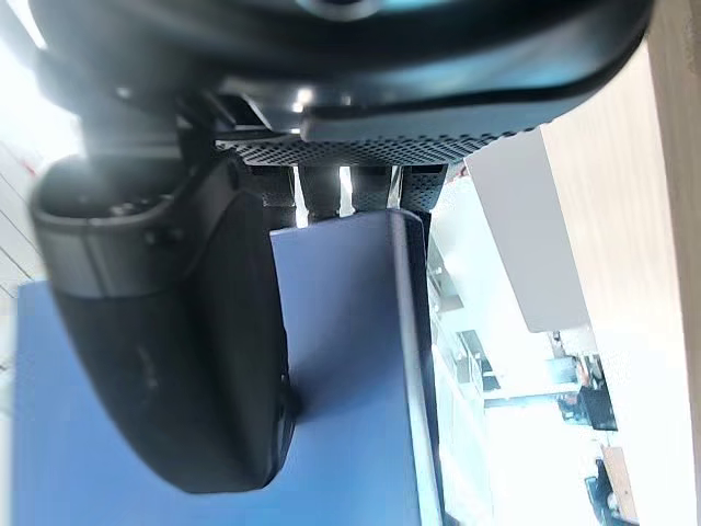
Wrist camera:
> Report the depth value at point x=241, y=91.
5.2 centimetres
> Compare point x=36, y=468 with point x=229, y=363: which one is closer to the camera?
Point x=229, y=363
> How far apart are point x=229, y=363 and point x=241, y=91 in real space, point to point?
4.6 centimetres
> i need the depth for point x=92, y=422
10.8 centimetres
